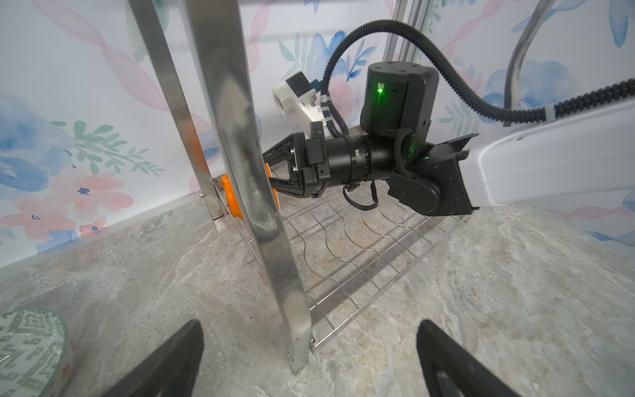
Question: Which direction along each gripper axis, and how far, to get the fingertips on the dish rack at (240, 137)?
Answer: 3.5 cm left / 6.5 cm up / 5.2 cm forward

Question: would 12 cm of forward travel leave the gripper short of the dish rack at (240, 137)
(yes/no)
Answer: No

